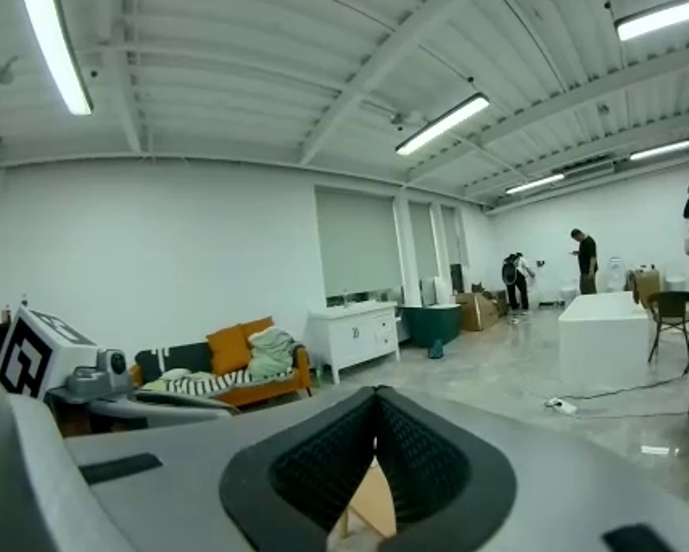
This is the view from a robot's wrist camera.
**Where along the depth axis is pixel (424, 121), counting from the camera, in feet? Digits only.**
7

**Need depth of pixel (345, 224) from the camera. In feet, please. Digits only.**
12

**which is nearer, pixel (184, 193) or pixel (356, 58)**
pixel (356, 58)

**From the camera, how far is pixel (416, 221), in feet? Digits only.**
14

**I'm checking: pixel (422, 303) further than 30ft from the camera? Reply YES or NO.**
NO.

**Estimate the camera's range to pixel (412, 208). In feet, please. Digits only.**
14

